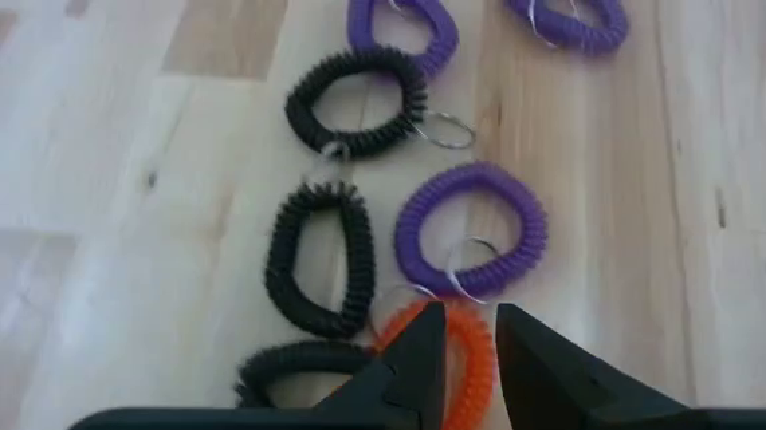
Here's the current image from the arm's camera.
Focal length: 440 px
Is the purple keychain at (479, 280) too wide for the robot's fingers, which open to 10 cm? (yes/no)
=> no
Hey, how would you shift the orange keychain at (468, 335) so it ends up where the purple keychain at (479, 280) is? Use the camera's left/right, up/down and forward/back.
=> 0.4 cm to the right / 1.7 cm up / 0.5 cm forward
